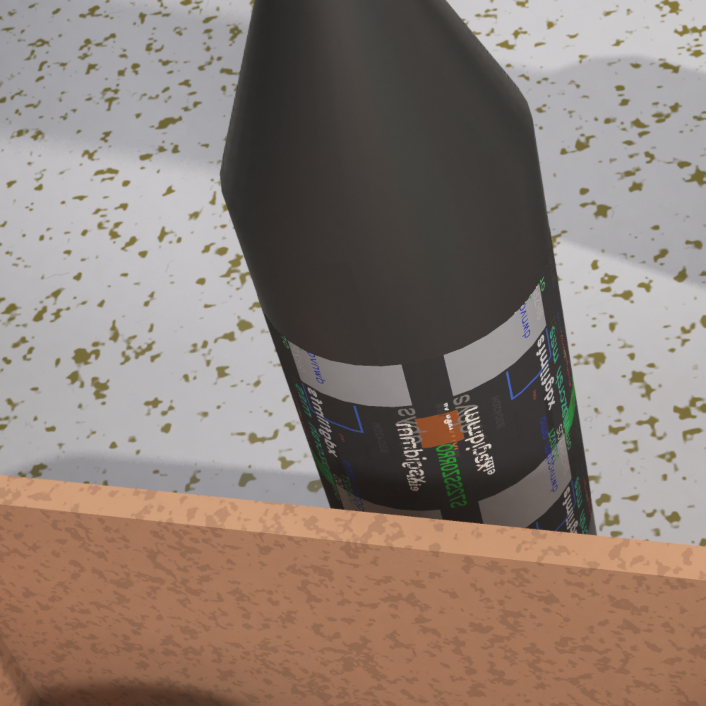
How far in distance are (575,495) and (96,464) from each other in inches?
7.96

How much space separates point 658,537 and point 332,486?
128 mm

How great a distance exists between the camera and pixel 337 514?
1.337 feet

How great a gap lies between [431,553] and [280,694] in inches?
3.88

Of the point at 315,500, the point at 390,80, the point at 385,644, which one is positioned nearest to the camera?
the point at 390,80

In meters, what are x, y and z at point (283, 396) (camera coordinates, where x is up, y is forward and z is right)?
(-0.016, 0.602, -0.025)

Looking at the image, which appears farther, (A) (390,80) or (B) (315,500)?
(B) (315,500)

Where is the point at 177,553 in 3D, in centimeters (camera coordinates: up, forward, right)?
(-5.1, 42.7, -4.5)

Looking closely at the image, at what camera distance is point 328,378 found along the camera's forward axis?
40.8cm

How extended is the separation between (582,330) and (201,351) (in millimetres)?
143

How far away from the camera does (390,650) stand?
436 mm

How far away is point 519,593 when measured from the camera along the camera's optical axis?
1.308ft

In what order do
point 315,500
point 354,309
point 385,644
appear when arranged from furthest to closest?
point 315,500
point 385,644
point 354,309

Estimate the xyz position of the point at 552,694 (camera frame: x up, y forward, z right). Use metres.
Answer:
(-0.089, 0.431, 0.052)

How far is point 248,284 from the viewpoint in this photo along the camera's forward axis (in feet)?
2.12

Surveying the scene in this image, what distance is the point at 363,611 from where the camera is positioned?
42.5 cm

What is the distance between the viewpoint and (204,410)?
605 mm

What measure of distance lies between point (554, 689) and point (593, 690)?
0.01 m

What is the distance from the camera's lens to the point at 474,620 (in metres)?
0.41

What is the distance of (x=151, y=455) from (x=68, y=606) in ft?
0.44

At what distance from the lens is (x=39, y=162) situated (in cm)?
72.4
